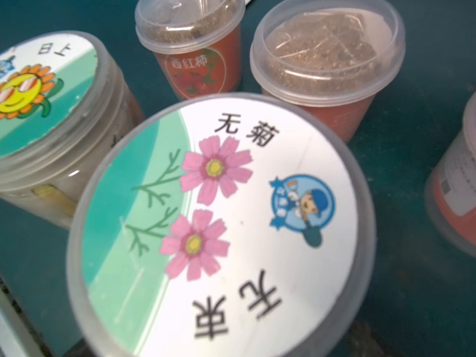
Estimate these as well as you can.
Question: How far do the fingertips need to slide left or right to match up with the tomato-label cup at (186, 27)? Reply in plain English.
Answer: Laterally, the tomato-label cup at (186, 27) lies away from the gripper tips by 0.029m to the left.

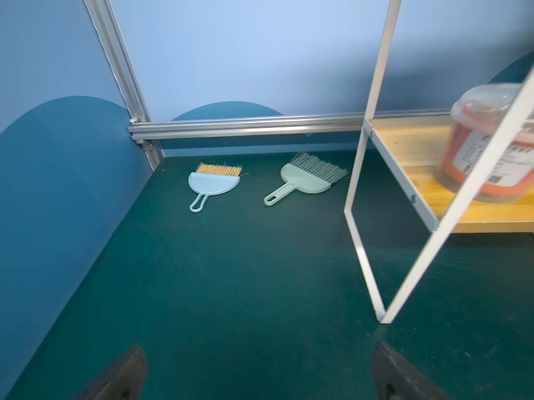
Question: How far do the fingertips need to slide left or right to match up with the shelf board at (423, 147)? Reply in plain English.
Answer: Laterally, the shelf board at (423, 147) lies away from the gripper tips by 0.177m to the right.

